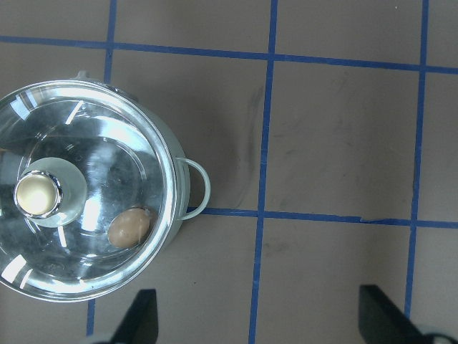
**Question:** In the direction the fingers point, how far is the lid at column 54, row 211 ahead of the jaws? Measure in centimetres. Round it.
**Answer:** about 15cm

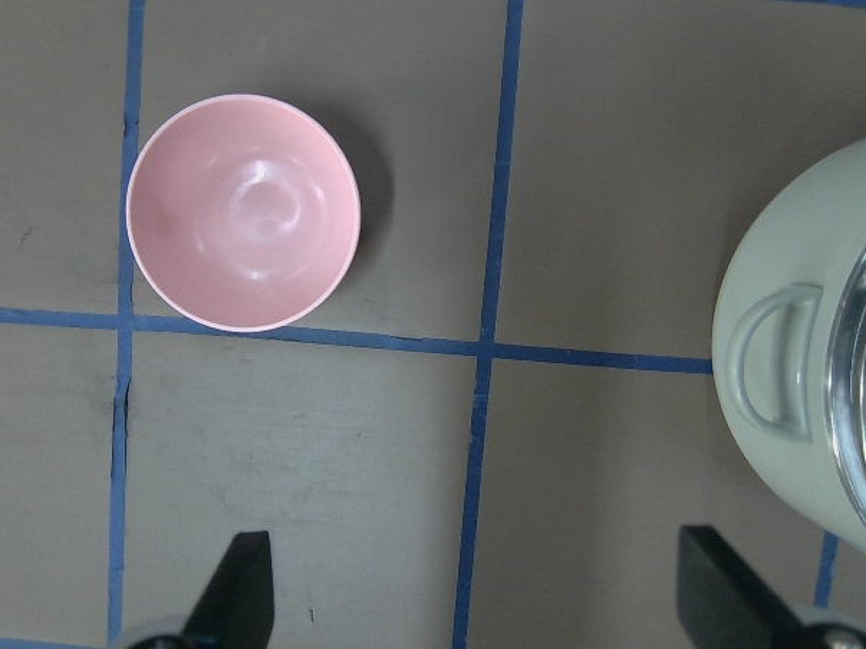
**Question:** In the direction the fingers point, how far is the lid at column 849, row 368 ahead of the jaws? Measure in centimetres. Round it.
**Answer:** about 13cm

